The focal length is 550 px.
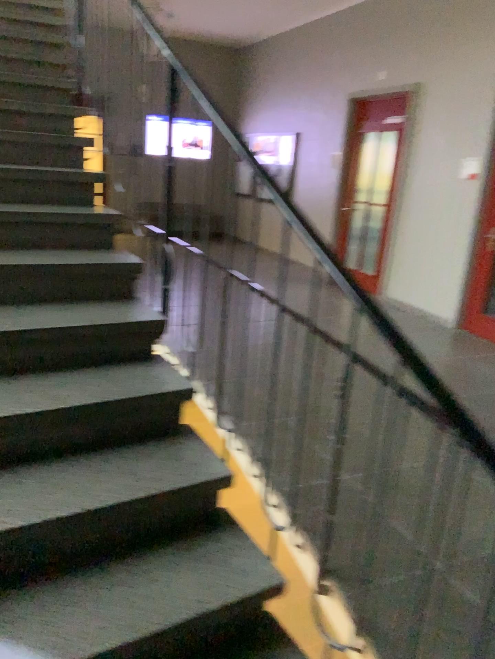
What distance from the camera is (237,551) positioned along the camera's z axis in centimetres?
153

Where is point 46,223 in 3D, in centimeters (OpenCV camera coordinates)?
(-86, -42, 233)

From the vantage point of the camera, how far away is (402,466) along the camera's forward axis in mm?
2842

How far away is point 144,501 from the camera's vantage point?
1511 mm

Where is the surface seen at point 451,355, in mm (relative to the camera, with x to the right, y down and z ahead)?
(1695, 274, 4520)

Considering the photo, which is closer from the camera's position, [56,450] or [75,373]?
[56,450]

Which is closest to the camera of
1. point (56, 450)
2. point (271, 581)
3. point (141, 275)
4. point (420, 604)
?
point (271, 581)

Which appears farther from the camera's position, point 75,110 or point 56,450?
point 75,110

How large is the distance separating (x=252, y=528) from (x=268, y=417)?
1.60 meters

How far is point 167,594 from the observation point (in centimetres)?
136

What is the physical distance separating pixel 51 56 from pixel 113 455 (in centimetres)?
279

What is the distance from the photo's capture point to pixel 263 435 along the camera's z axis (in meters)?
3.14

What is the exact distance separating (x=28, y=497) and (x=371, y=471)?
1866 mm

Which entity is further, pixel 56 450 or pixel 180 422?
pixel 180 422

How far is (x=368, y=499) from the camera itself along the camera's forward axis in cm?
260

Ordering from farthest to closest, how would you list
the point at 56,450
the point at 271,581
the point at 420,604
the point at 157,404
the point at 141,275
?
the point at 141,275, the point at 420,604, the point at 157,404, the point at 56,450, the point at 271,581

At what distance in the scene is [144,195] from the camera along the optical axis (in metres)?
2.39

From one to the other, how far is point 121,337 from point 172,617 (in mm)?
992

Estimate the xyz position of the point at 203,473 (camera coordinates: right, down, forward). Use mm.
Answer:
(-126, 447, 1610)

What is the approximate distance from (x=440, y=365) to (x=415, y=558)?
247 cm

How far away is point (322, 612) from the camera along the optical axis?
78.6 inches

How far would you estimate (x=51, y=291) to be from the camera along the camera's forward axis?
6.88 ft

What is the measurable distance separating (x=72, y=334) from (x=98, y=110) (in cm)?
162
